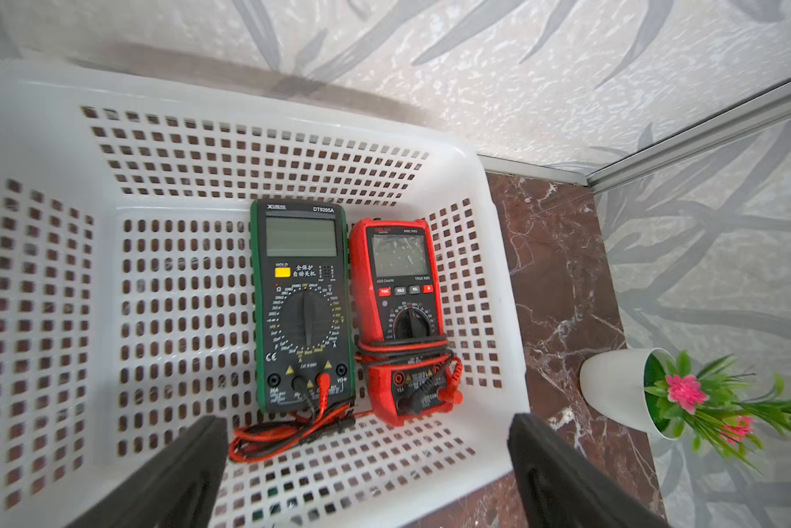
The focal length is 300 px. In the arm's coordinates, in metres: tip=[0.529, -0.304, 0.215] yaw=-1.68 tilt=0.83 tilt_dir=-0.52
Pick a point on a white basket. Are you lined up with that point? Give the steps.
White basket: at (98, 167)
Going straight down, the gripper lands at: (287, 383)
Gap right in the image: about -0.142 m
Gap up in the image: about 0.138 m
Image right, in the arm's axes = (cos(yaw), sin(yaw)) = (cos(-1.68), sin(-1.68)) = (-0.109, -0.994)
Image up, in the arm's axes = (-sin(yaw), cos(yaw)) = (0.994, -0.109)
Move = gap right * image right + gap up * image up = -0.142 * (-0.109, -0.994) + 0.138 * (0.994, -0.109) = (0.153, 0.126) m
New position = tip + move = (0.529, -0.304) + (0.153, 0.126) = (0.682, -0.178) m
Length of the move = sqrt(0.153^2 + 0.126^2) = 0.198 m
Lined up (within 0.02 m)? 0.198 >= 0.02, so no
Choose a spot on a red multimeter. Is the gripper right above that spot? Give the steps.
Red multimeter: at (408, 358)
Going straight down, the gripper lands at: (287, 383)
Gap right in the image: about 0.096 m
Gap up in the image: about 0.017 m
Image right, in the arm's axes = (cos(yaw), sin(yaw)) = (cos(-1.68), sin(-1.68)) = (-0.109, -0.994)
Image up, in the arm's axes = (-sin(yaw), cos(yaw)) = (0.994, -0.109)
Move = gap right * image right + gap up * image up = 0.096 * (-0.109, -0.994) + 0.017 * (0.994, -0.109) = (0.006, -0.097) m
New position = tip + move = (0.529, -0.304) + (0.006, -0.097) = (0.535, -0.401) m
Length of the move = sqrt(0.006^2 + (-0.097)^2) = 0.097 m
Lined up (within 0.02 m)? 0.097 >= 0.02, so no
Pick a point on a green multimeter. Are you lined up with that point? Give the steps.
Green multimeter: at (300, 243)
Going straight down, the gripper lands at: (287, 383)
Gap right in the image: about 0.004 m
Gap up in the image: about 0.111 m
Image right, in the arm's axes = (cos(yaw), sin(yaw)) = (cos(-1.68), sin(-1.68)) = (-0.109, -0.994)
Image up, in the arm's axes = (-sin(yaw), cos(yaw)) = (0.994, -0.109)
Move = gap right * image right + gap up * image up = 0.004 * (-0.109, -0.994) + 0.111 * (0.994, -0.109) = (0.110, -0.016) m
New position = tip + move = (0.529, -0.304) + (0.110, -0.016) = (0.639, -0.320) m
Length of the move = sqrt(0.110^2 + (-0.016)^2) = 0.111 m
Lined up (within 0.02 m)? 0.111 >= 0.02, so no
